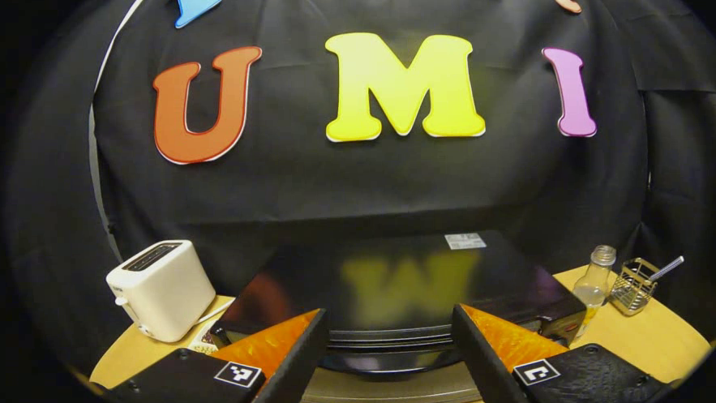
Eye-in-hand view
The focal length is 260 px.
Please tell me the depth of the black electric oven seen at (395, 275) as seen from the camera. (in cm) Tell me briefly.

Close to 25.6 cm.

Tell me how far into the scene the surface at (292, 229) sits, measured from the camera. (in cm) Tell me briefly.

Roughly 55.9 cm from the viewpoint.

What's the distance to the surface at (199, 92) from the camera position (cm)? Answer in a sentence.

It's roughly 50.2 cm from the lens.

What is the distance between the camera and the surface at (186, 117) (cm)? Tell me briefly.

51.1 cm, roughly.

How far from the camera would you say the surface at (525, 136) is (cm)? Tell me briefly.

50.1 cm.

